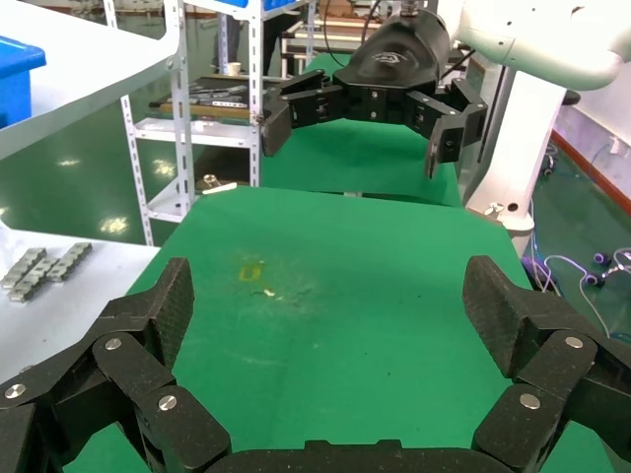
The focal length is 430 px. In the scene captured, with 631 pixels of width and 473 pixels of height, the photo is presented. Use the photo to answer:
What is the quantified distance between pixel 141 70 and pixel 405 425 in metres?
0.56

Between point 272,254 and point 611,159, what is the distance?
3.22 meters

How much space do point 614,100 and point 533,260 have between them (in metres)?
1.72

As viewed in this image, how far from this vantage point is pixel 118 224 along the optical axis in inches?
87.75

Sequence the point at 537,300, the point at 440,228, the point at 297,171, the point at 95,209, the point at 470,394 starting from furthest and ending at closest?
the point at 95,209
the point at 297,171
the point at 440,228
the point at 470,394
the point at 537,300

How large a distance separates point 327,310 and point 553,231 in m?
2.45

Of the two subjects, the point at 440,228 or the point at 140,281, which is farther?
the point at 440,228

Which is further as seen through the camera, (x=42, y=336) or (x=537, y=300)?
(x=42, y=336)

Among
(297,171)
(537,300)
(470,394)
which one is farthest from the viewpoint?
(297,171)

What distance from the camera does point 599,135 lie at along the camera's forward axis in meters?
3.21

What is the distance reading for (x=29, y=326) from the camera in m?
0.69

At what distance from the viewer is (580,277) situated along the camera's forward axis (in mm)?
2249

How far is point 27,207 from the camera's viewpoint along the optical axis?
90.30 inches

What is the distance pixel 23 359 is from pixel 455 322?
65.4cm

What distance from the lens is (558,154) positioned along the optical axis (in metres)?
3.64

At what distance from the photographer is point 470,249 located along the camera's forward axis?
76.1 centimetres

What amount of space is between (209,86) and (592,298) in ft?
6.70

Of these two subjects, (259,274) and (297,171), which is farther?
(297,171)

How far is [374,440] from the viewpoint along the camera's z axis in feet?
1.47

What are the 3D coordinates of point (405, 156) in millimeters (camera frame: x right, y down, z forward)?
(288, -258, 1394)

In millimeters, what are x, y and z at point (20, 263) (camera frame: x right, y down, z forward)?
(-578, 53, 809)

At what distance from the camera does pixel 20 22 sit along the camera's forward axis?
2.191 ft

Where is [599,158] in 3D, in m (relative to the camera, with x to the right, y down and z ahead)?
(2.056, -0.568, 3.181)
